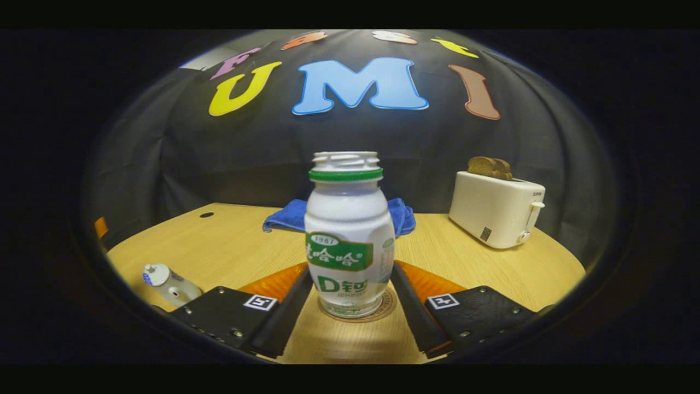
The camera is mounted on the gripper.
In this picture, how far from the camera is the wooden table at pixel (240,246)? About 29.6 cm.
In this picture, how far from the camera is the white toaster at pixel (495,216)? About 23.2 cm.
In this picture, how far from the camera is the round brown coaster at pixel (384,311)? About 15.3 cm.
In this picture, how far from the camera is pixel (280,207)? About 53.6 cm.
In this picture, how far from the camera is pixel (294,277)? About 11.7 cm.
In this picture, how far from the camera is pixel (338,219)? About 9.6 cm.
Report the depth value at pixel (444,288). About 9.1 cm.
